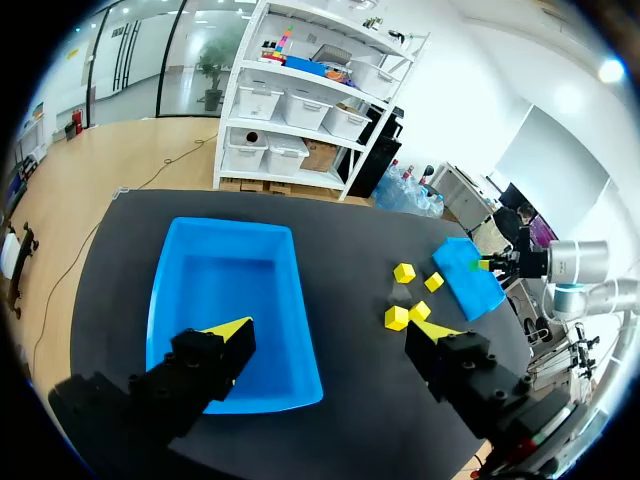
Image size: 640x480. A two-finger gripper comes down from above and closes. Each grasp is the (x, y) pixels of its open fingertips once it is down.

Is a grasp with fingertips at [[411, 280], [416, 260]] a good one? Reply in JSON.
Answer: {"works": false, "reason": "misses"}

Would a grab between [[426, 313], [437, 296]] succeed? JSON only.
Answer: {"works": false, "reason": "misses"}

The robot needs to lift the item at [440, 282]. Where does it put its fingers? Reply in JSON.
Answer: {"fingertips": [[429, 295], [430, 272]]}

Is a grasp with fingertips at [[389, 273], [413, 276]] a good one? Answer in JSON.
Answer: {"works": true}

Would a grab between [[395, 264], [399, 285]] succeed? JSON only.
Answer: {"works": true}

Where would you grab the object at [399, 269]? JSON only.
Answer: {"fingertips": [[397, 262], [410, 290]]}

